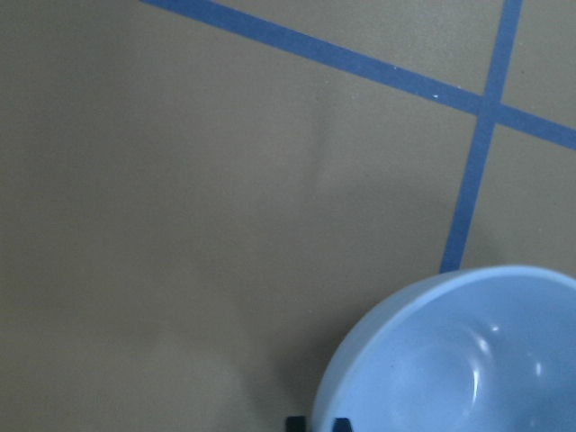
Tell me the distance from the viewpoint to the spot at pixel (139, 403).
17.6cm

distance camera the spot at pixel (131, 399)
17.5cm

Q: distance between the spot at pixel (315, 237) and the spot at pixel (373, 358)?
6.0cm

I want to know how far the spot at pixel (315, 237) is from the camera.
18.8cm

